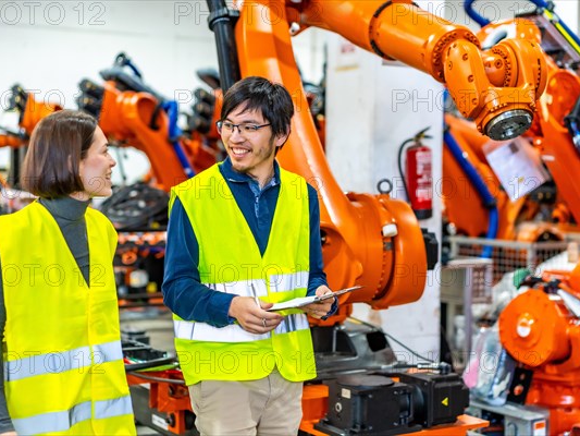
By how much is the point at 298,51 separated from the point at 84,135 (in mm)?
16324

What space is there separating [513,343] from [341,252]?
4.77 ft

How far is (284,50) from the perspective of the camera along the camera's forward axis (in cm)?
402

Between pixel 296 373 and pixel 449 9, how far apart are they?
601 centimetres

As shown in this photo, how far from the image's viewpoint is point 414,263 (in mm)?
3802

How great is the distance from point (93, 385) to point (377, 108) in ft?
10.4

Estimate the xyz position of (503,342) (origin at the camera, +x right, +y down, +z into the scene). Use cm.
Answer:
(110, 64, 470)

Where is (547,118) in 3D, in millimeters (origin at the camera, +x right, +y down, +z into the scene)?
(1289, -498, 4560)

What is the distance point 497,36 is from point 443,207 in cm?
311

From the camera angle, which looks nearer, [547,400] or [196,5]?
[547,400]

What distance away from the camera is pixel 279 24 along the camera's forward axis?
399 centimetres

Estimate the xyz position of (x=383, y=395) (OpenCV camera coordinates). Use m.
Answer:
(0.37, 0.70, 3.62)

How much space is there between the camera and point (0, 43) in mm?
15591

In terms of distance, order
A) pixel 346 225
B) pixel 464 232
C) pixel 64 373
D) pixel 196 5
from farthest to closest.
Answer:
pixel 196 5
pixel 464 232
pixel 346 225
pixel 64 373

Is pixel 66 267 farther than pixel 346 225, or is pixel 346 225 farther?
pixel 346 225

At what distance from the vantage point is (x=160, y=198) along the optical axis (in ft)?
27.1

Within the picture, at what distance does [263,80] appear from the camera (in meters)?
2.71

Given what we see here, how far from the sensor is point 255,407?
2620 millimetres

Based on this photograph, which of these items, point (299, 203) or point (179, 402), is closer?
point (299, 203)

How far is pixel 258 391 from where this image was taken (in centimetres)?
261

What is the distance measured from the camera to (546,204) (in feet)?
26.1

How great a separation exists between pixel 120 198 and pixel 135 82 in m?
1.19

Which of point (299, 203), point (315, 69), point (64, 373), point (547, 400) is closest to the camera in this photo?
point (64, 373)
